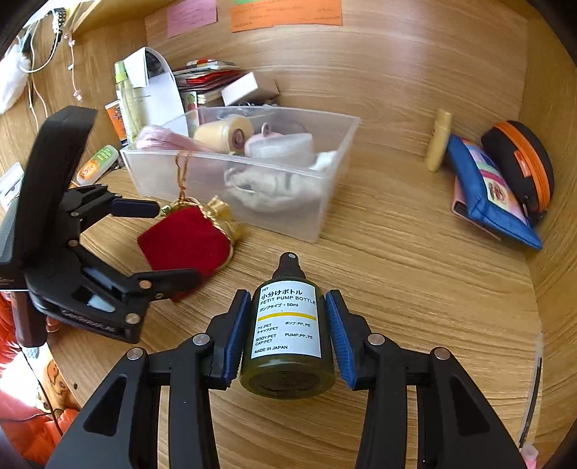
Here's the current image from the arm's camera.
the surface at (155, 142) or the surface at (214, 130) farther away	the surface at (214, 130)
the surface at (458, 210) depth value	220 mm
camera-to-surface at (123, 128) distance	372 mm
